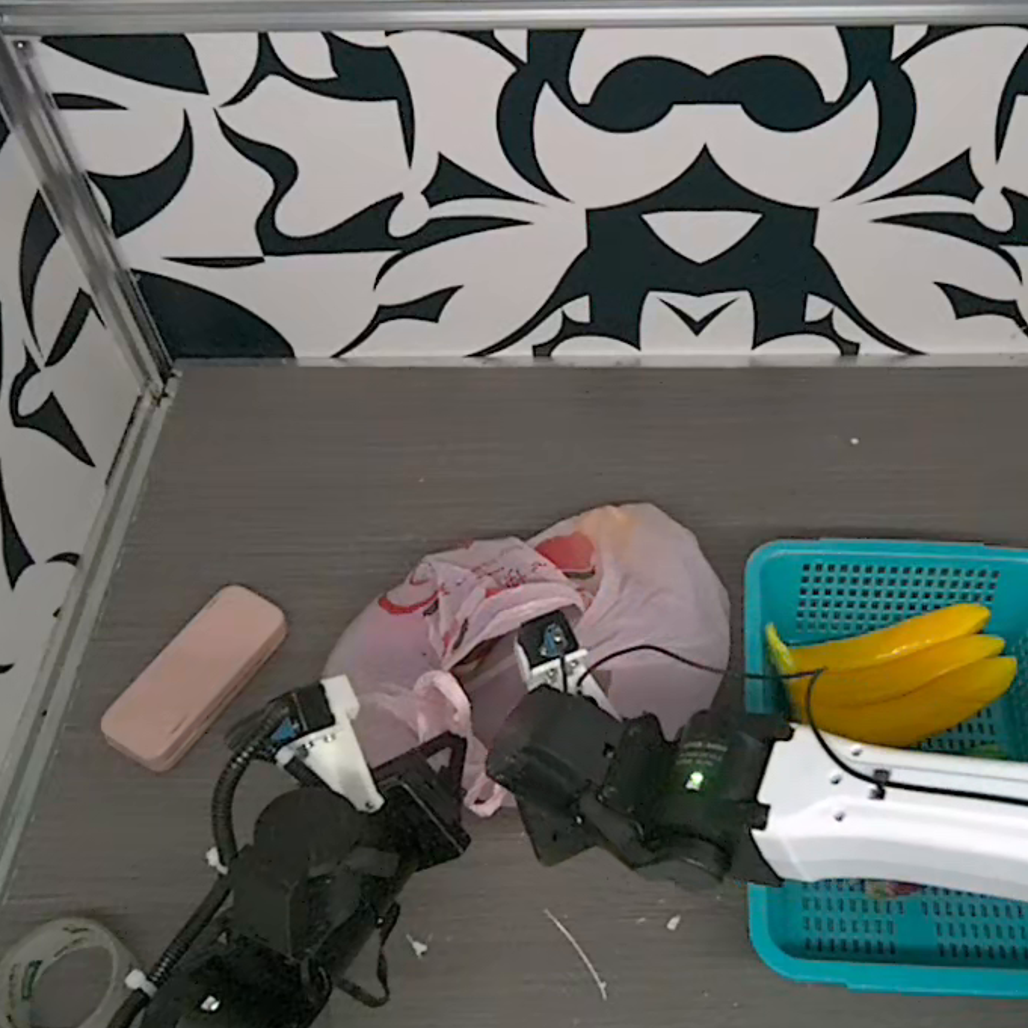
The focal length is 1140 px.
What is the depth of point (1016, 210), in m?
1.162
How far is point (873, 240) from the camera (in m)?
1.180
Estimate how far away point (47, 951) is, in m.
0.828
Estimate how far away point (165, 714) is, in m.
0.941
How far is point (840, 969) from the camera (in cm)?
74.7
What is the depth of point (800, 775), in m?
0.554
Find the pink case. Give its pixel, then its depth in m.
(165, 710), 0.944 m
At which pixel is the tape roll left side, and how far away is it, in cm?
(36, 942), 81.4 cm
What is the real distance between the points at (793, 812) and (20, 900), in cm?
66.8
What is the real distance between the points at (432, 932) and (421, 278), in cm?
65.2
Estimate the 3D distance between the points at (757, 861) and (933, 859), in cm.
8.8
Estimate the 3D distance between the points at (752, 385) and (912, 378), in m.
0.178
